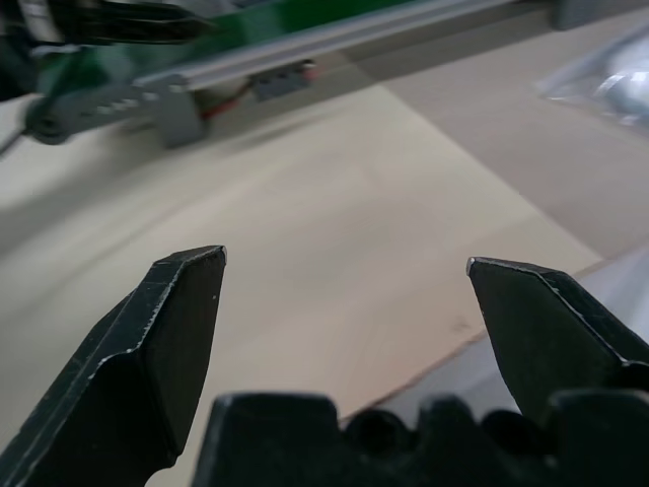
The depth of the spot at <571, 21> is 43.2 centimetres.
From the viewpoint of this photo, the spot at <110, 188> is 34.2 centimetres away.
The camera's distance to the spot at <105, 326> comes out to 6.3 centimetres.
